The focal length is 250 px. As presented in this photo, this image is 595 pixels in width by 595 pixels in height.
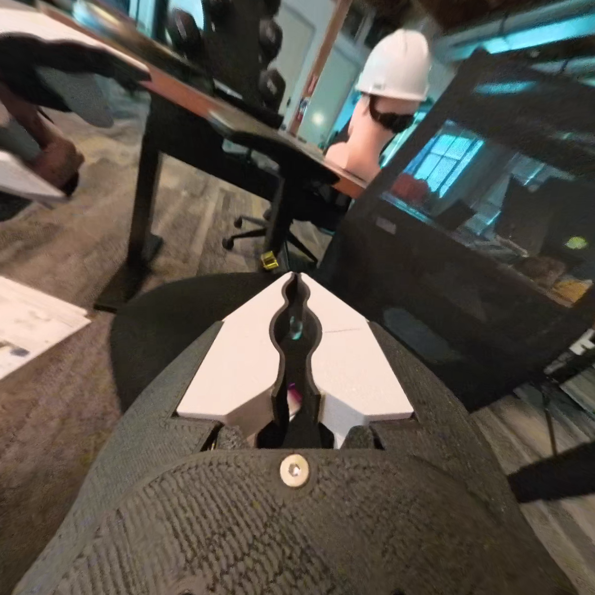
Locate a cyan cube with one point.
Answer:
[294,328]

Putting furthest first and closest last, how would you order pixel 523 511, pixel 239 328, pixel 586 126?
pixel 523 511 → pixel 586 126 → pixel 239 328

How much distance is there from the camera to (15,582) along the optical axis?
38.9 cm

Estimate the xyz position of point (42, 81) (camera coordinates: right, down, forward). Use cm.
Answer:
(-16.4, -13.8, 16.0)

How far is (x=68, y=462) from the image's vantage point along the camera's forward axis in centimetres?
51.7

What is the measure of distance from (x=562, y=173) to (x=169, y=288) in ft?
2.166

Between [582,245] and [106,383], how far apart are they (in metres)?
1.051

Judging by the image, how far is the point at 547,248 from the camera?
42.5 centimetres

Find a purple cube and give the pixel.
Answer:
(293, 396)

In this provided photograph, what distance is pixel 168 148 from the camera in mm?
531

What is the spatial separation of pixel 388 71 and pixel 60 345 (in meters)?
1.192

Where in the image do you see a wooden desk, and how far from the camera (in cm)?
(193, 90), 44.5 cm

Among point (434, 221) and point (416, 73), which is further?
point (416, 73)

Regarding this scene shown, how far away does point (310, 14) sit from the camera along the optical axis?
484.7 cm

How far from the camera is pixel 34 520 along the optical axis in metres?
0.442

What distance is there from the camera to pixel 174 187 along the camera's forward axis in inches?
74.15

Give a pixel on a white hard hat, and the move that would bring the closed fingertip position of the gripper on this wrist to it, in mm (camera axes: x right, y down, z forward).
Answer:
(396, 61), offset (276, -647, 545)

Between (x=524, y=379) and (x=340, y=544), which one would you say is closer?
(x=340, y=544)

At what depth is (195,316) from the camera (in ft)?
1.175

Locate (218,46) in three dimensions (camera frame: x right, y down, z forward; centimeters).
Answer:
(-21.3, -68.2, 67.7)

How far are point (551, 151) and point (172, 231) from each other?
1.484m
